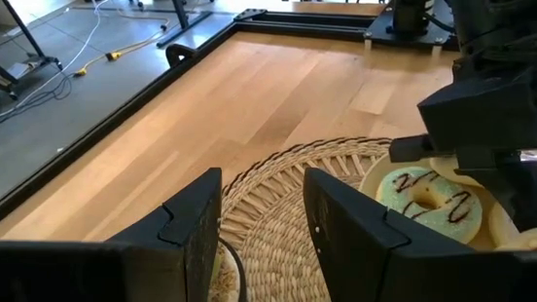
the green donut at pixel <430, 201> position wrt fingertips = right by 0.172 meters / down by 0.102 meters / forward by 0.148 meters
